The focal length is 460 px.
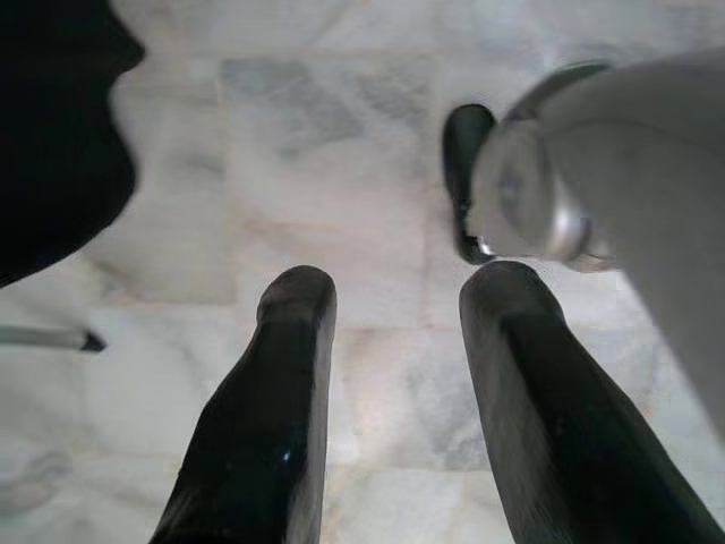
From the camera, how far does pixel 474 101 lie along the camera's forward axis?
0.525m

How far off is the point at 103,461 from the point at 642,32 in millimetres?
1012

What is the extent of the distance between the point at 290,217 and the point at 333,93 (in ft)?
0.527

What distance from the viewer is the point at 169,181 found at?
0.596 meters

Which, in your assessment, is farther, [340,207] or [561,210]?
[340,207]

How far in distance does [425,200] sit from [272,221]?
0.199 metres

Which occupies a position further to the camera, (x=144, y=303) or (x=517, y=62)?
(x=144, y=303)

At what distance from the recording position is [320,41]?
523 mm

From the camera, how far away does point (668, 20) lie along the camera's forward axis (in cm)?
48.0

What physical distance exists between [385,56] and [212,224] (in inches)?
11.99

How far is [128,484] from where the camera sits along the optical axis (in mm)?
809

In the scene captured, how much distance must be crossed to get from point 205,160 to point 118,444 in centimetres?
53.1

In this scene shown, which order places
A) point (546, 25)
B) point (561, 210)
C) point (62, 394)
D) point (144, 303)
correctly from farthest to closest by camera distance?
point (62, 394) → point (144, 303) → point (546, 25) → point (561, 210)

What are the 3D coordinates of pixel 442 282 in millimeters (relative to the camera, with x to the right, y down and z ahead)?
(101, 11, 595)

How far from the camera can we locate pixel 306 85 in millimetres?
540

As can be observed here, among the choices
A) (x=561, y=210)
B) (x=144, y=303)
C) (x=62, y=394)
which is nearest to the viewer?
(x=561, y=210)

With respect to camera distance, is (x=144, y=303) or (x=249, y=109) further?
(x=144, y=303)

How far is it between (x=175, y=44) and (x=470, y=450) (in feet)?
2.175

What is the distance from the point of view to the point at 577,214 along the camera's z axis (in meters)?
0.206

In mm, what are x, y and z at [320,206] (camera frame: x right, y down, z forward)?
(-56, -86, 584)

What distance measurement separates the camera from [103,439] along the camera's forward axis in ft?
2.567

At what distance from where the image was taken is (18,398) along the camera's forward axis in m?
0.781

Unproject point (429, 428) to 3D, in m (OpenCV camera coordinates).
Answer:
(0.095, 0.223, 0.659)
